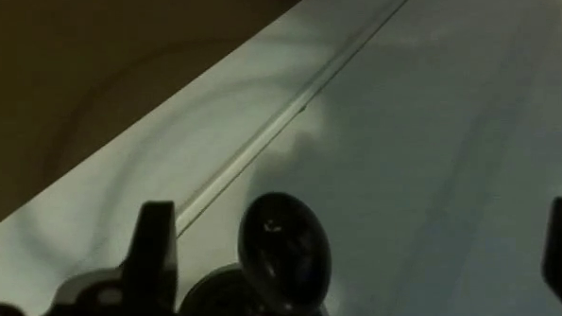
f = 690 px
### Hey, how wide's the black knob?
About 3.5cm.

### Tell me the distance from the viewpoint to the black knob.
About 26.4cm.

